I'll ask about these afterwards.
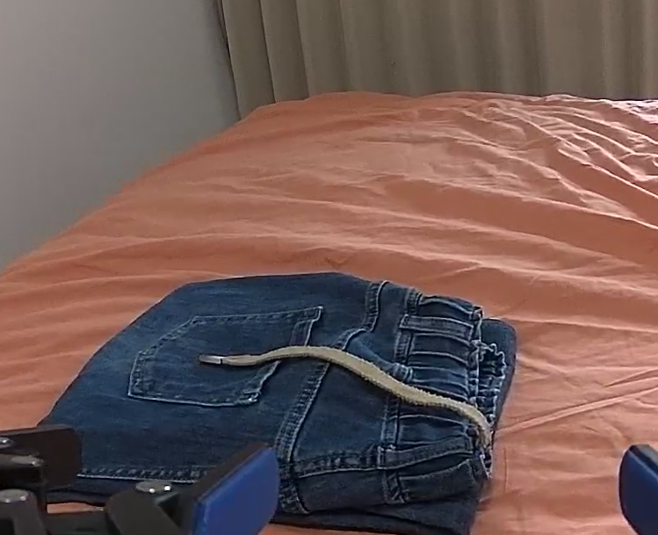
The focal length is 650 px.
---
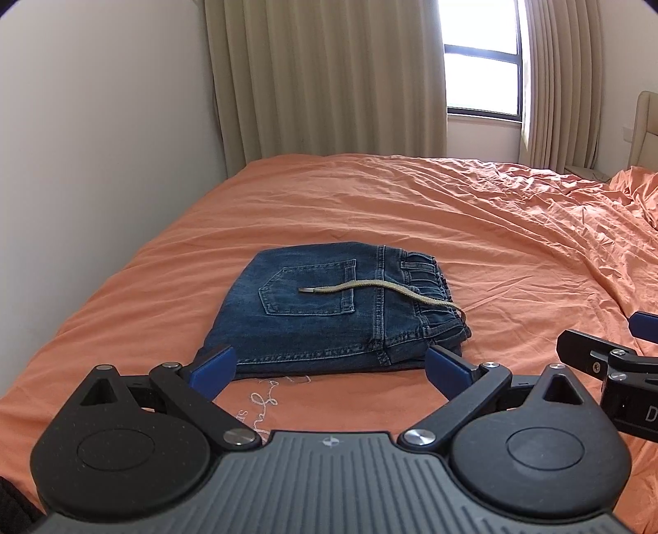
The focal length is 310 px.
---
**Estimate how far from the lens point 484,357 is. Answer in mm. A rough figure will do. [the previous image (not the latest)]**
Looks like 483 millimeters.

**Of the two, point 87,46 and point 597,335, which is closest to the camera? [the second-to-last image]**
Point 597,335 is nearer the lens.

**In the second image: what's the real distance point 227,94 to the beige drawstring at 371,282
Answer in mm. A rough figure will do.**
Looks like 1866 millimeters.

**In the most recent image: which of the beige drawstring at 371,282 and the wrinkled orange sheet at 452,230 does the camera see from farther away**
It's the wrinkled orange sheet.

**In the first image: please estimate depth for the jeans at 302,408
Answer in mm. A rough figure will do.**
Its depth is about 424 millimeters.

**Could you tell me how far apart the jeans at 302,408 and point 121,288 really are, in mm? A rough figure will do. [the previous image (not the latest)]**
~369 millimeters

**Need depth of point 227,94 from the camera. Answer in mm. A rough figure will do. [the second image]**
Roughly 1692 millimeters.

